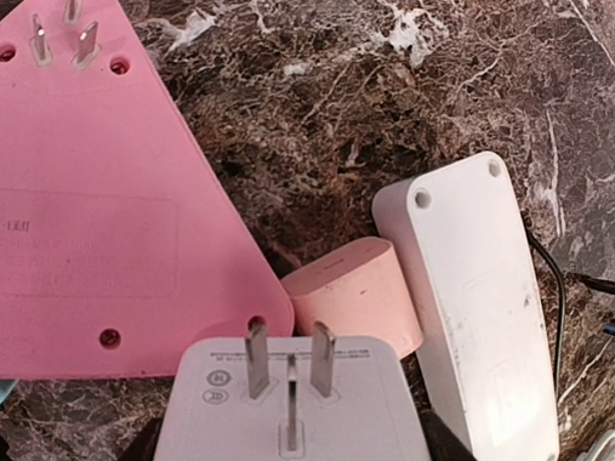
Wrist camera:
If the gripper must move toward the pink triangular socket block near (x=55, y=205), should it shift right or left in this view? Left
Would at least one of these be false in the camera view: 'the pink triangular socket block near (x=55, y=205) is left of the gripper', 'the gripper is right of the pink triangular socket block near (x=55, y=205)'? No
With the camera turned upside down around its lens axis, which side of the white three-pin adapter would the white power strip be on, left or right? Left
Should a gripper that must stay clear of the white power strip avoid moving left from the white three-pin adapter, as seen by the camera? No
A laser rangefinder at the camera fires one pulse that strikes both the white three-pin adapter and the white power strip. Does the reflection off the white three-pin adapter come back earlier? Yes
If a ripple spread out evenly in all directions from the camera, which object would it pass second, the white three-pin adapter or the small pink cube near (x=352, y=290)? The small pink cube
